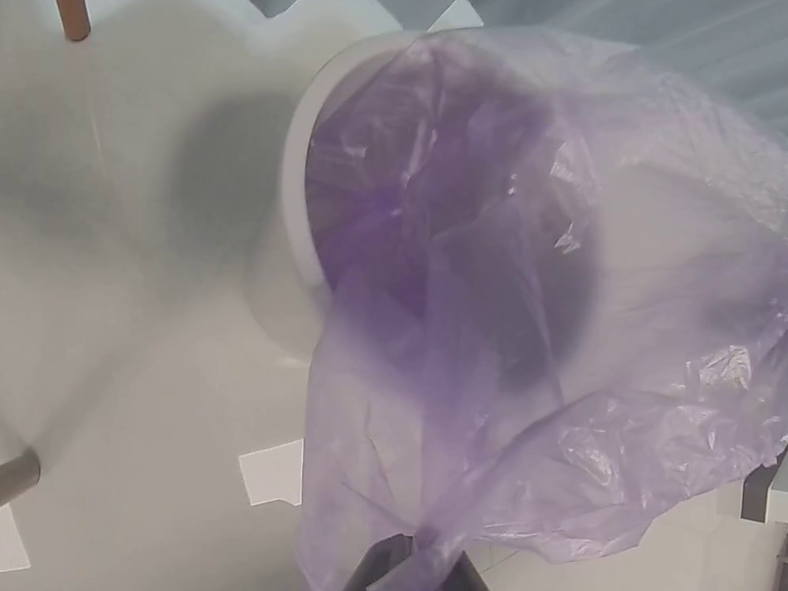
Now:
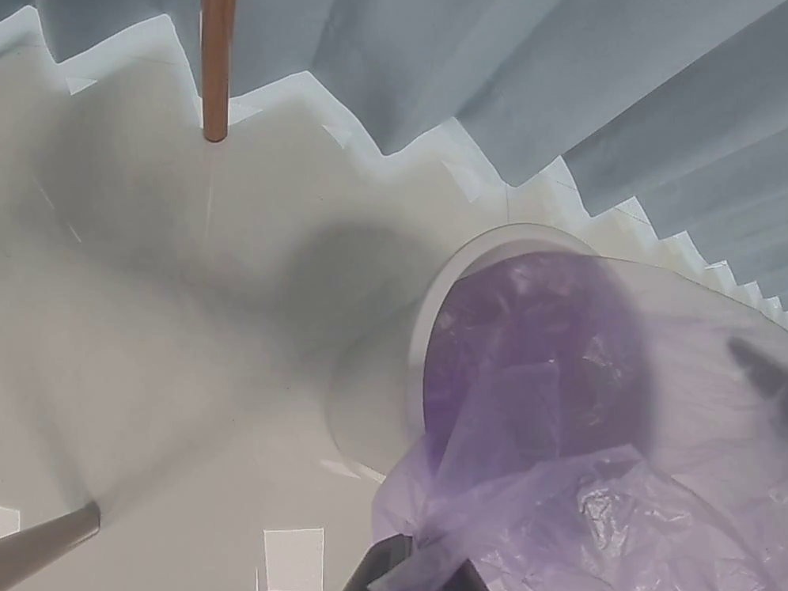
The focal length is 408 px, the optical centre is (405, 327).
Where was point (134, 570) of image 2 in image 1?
[90, 509]
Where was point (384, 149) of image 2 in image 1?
[267, 11]
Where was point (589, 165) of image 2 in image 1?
[499, 6]
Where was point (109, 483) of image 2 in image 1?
[40, 425]
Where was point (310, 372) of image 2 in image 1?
[224, 260]
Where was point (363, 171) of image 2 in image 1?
[249, 39]
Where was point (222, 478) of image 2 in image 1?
[154, 390]
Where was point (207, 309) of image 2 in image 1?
[101, 217]
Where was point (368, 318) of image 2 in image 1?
[277, 192]
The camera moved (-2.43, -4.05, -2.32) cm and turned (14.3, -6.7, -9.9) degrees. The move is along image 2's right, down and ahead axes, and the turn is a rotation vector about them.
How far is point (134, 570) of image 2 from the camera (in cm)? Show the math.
In image 1: (90, 509)
Lens distortion: too large to triangulate
Estimated depth ≈ 29.5 cm
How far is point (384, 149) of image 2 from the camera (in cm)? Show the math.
In image 1: (267, 11)
Lens distortion: too large to triangulate
Estimated depth ≈ 46.4 cm
